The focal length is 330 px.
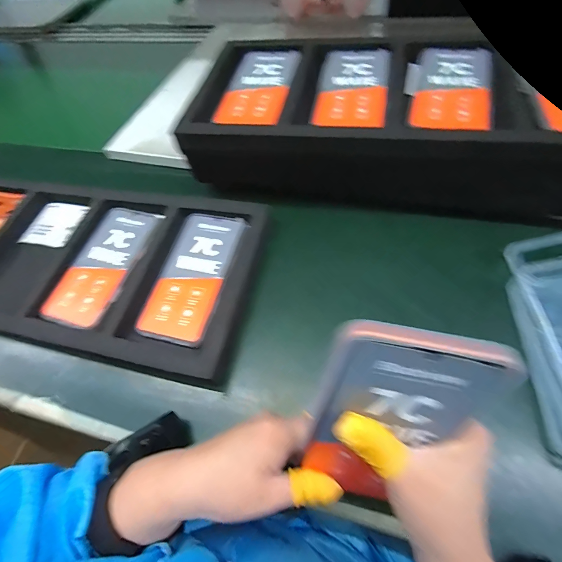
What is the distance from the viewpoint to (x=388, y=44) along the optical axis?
1.402ft

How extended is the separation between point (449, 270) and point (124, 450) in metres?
0.38

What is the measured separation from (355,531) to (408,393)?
11.38 inches

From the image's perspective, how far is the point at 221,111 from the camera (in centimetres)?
39.6

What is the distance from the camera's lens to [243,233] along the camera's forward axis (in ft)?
1.29

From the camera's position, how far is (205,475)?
221mm

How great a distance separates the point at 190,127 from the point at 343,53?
0.750ft

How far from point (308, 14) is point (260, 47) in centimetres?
36.5

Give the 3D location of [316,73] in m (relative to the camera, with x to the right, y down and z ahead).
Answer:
(0.045, -0.262, 0.414)

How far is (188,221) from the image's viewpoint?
16.45 inches

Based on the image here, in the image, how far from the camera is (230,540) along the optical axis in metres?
0.30

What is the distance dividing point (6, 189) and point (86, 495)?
0.48 m

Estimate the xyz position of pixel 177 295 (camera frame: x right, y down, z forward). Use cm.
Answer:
(-11.6, 1.6, 36.8)

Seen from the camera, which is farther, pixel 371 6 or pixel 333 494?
pixel 371 6

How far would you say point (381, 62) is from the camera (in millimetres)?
412

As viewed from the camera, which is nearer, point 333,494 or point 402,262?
point 333,494

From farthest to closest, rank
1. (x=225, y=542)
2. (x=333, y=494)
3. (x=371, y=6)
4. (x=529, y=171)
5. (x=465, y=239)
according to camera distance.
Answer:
(x=371, y=6) → (x=465, y=239) → (x=529, y=171) → (x=225, y=542) → (x=333, y=494)

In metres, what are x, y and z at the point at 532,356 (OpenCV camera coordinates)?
(0.233, 0.070, 0.304)

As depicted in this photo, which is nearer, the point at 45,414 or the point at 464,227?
the point at 45,414

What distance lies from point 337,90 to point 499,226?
0.25 m

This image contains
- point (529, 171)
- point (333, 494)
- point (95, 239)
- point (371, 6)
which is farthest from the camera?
point (371, 6)

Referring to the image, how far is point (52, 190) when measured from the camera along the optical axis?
0.49 meters

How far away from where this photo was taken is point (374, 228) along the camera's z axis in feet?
1.36
